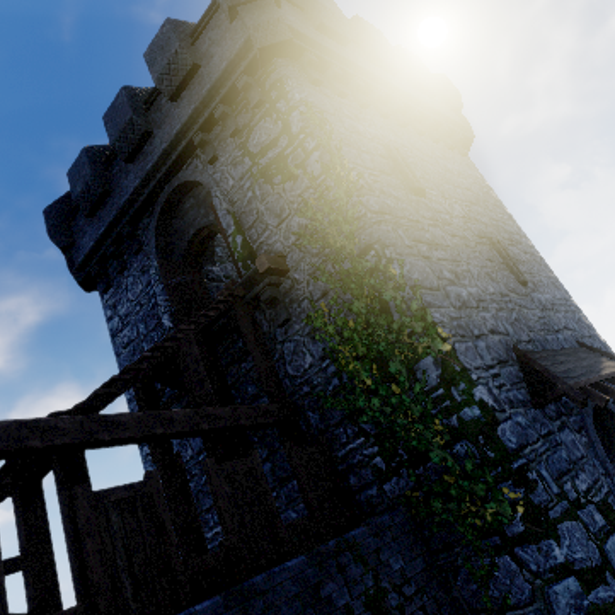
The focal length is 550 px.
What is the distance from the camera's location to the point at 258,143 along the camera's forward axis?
1274 cm

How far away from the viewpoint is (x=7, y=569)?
788cm

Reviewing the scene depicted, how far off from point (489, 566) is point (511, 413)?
239cm

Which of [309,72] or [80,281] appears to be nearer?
[309,72]

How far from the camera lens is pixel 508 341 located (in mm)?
11495

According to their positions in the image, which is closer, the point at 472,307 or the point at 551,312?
the point at 472,307

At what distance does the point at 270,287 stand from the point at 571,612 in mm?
7544

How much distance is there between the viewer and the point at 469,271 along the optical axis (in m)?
12.4

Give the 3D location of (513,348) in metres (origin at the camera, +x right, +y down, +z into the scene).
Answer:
(4.25, 0.76, 11.42)

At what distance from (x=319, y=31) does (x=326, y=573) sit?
12668 mm

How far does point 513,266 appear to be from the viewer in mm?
14454

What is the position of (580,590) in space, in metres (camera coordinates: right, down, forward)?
(3.86, 3.92, 8.28)

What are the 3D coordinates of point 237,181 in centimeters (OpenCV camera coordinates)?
(-173, -319, 1321)

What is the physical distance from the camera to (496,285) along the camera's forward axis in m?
13.1

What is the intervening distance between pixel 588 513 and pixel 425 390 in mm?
3230

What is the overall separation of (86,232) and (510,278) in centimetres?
1290

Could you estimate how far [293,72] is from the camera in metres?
12.4

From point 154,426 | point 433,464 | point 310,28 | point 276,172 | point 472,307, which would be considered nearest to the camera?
point 154,426

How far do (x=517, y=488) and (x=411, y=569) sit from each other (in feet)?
6.83

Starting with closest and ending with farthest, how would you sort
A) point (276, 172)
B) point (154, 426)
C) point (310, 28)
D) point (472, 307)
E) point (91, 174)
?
point (154, 426) < point (472, 307) < point (276, 172) < point (310, 28) < point (91, 174)

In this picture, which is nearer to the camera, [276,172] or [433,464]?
[433,464]

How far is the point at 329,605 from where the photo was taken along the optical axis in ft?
24.6

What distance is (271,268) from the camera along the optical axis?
37.8 ft
